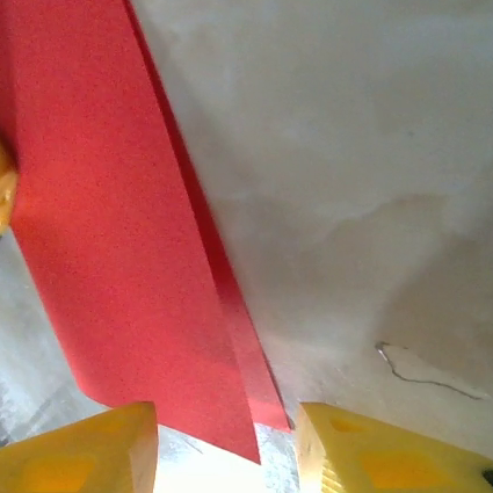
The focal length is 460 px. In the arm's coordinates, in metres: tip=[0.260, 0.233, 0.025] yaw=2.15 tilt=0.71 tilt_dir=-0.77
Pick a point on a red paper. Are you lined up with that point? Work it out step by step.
Red paper: at (33, 55)
Spot straight below the gripper: (265, 385)
Gap right in the picture ≈ -0.059 m
Gap up in the picture ≈ 0.063 m
Picture right, in the arm's axes = (cos(yaw), sin(yaw)) = (cos(2.15), sin(2.15)) = (-0.547, 0.837)
Picture up, in the arm's axes = (-sin(yaw), cos(yaw)) = (-0.837, -0.547)
Move = gap right × picture right + gap up × picture up = -0.059 × (-0.547, 0.837) + 0.063 × (-0.837, -0.547) = (-0.020, -0.084) m
New position = tip + move = (0.260, 0.233) + (-0.020, -0.084) = (0.240, 0.149) m
Distance to move = √((-0.020)² + (-0.084)²) = 0.086 m
Lined up (within 0.02 m)? 0.086 ≥ 0.02, so no
